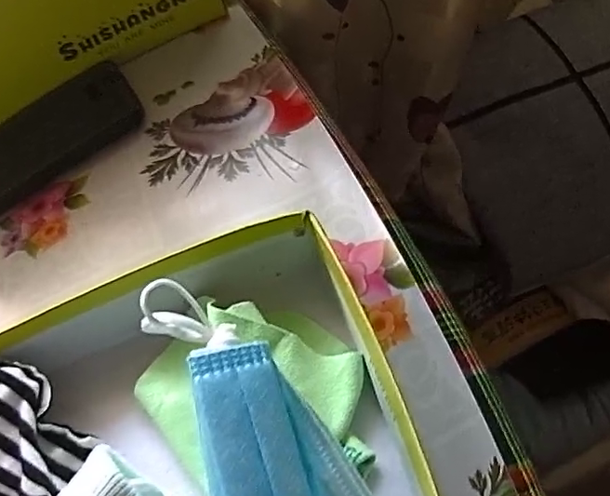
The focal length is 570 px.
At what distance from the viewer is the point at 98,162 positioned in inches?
11.87

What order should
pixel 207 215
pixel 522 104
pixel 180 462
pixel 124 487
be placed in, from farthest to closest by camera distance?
1. pixel 522 104
2. pixel 207 215
3. pixel 180 462
4. pixel 124 487

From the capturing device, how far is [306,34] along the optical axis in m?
0.366

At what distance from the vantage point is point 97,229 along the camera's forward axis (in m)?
0.272

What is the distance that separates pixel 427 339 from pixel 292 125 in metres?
0.133

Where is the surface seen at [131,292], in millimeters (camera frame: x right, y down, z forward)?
(-66, 16, 211)

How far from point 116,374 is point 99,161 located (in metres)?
0.136

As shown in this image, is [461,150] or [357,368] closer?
[357,368]

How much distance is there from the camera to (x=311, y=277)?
8.62 inches

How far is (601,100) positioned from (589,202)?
0.316ft

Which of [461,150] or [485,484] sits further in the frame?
[461,150]

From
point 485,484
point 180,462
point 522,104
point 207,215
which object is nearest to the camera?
point 485,484

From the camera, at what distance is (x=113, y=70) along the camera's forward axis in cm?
33.3

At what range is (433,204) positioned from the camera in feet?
1.524

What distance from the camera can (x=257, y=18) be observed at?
358 millimetres

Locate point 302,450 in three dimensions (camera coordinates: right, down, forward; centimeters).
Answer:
(0.0, 5.7, 15.5)

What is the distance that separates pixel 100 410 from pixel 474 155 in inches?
14.53

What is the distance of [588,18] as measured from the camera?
481 mm

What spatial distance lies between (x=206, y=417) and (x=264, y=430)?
17mm

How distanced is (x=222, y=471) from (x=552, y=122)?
1.411ft

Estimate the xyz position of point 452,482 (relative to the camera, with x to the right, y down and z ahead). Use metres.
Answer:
(0.051, 0.076, 0.174)

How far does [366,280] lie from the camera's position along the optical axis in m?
0.222

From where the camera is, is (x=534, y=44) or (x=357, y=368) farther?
(x=534, y=44)
